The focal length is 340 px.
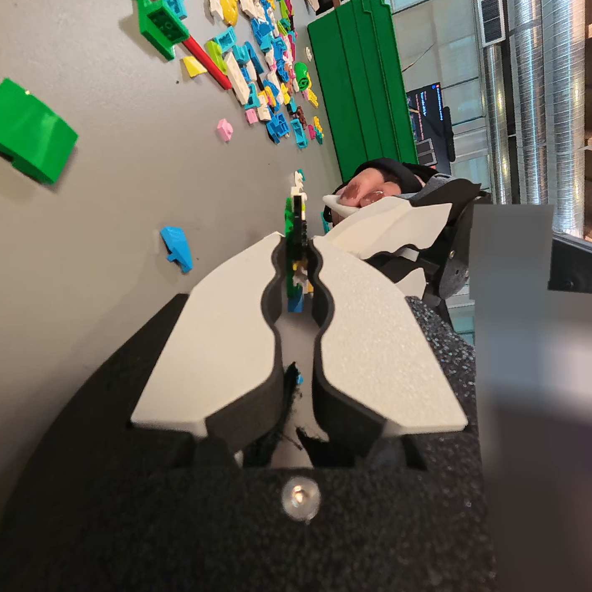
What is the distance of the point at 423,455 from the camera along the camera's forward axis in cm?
6.2

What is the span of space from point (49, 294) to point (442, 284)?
0.21 metres

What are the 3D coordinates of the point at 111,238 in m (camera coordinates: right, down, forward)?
(-0.051, -0.017, 0.093)

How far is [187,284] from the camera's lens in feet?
0.40

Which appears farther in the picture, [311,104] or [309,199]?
[311,104]

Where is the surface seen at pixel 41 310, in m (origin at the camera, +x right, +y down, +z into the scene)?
(-0.055, 0.002, 0.073)

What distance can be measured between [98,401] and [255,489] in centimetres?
3.7

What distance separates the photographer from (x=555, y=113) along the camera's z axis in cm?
393.7

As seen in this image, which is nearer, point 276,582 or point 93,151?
point 276,582

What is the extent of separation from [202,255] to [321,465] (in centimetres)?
13.2

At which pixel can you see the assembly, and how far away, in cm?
[297,223], 12.5 cm

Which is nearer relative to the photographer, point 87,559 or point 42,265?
point 87,559

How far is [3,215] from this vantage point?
0.07 meters

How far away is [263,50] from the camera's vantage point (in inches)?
10.03

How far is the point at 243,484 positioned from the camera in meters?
0.05

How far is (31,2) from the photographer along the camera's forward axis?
0.254ft

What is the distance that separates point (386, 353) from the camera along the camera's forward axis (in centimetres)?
7.9

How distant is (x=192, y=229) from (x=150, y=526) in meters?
0.10
